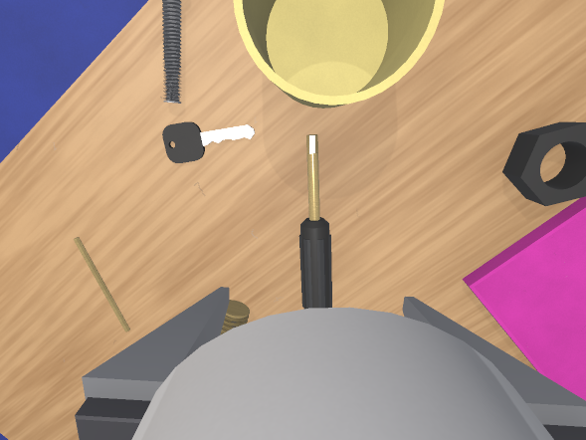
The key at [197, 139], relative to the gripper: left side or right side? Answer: Left
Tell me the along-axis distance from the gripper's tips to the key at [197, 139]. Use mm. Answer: About 91 mm
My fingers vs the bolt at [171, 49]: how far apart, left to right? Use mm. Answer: Left by 75 mm
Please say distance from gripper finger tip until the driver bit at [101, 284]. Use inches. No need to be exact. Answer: About 7 in
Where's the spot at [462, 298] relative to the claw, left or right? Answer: Right
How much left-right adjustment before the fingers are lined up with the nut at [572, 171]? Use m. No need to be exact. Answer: Right by 0.14 m
